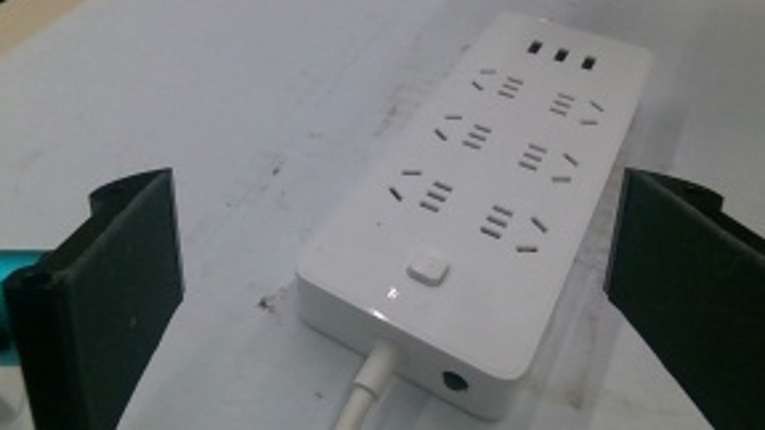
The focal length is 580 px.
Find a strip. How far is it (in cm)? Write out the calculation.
Pixel: (476, 197)
Opposite edges: (388, 140), (579, 243)
Apparent size = sqrt((579 - 388)^2 + (243 - 140)^2) = 217 px
True size: about 8.8 cm
Distance = focal length * true size / apparent size = 580 * 8.8 / 217 = 23.5 cm
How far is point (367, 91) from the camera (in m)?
0.324
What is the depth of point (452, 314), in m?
0.190
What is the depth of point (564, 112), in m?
0.264
